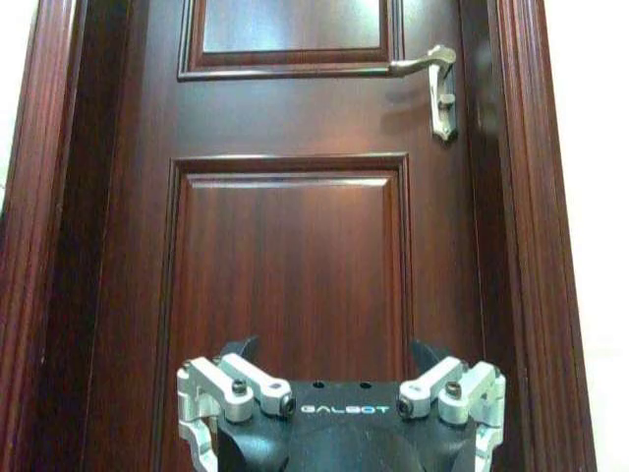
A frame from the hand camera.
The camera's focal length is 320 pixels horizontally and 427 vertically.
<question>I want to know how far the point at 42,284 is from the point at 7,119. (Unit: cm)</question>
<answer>22.0 cm</answer>
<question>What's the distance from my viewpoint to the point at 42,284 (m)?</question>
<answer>0.449 m</answer>
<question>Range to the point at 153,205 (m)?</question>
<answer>0.568 m</answer>
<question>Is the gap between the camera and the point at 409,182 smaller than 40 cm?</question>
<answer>no</answer>
